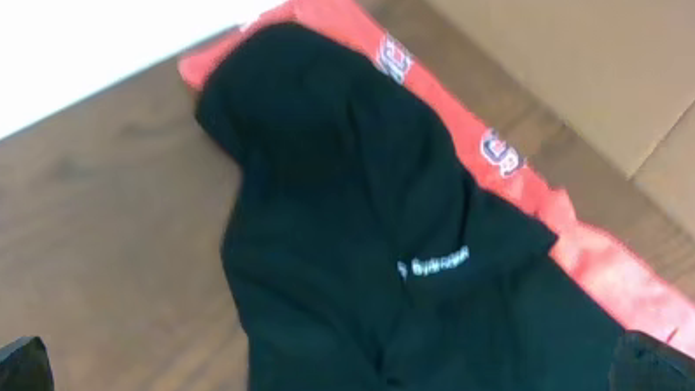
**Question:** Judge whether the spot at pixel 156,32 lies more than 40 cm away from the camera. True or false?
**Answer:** true

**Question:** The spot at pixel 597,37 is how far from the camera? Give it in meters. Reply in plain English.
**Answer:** In this image, the depth of the spot at pixel 597,37 is roughly 0.524 m.

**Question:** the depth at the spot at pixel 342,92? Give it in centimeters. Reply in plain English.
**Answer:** The range from the camera to the spot at pixel 342,92 is 57.5 cm.

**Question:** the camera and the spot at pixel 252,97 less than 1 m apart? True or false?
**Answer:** true

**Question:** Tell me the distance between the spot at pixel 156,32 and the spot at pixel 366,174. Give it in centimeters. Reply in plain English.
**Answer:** The direct distance between the spot at pixel 156,32 and the spot at pixel 366,174 works out to 27.6 cm.

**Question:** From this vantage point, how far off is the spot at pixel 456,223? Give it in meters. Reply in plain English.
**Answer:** The range from the camera to the spot at pixel 456,223 is 0.518 m.

